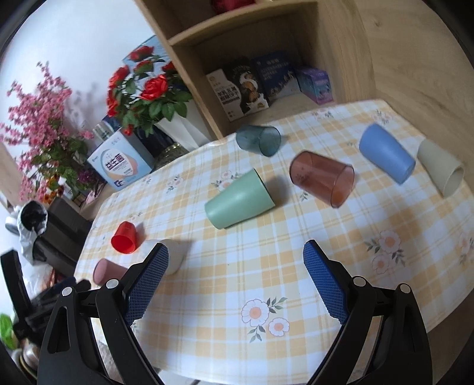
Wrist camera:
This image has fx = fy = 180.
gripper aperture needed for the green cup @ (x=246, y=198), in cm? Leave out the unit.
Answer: 6.2
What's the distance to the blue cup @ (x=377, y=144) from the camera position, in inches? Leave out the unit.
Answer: 9.2
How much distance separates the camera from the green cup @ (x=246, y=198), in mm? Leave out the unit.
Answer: 280
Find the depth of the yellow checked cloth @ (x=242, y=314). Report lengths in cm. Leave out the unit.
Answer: 21.4
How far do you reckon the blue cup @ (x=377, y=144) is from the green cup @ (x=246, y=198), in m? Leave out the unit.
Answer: 0.250
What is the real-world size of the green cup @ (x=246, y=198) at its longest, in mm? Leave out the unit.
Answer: 105
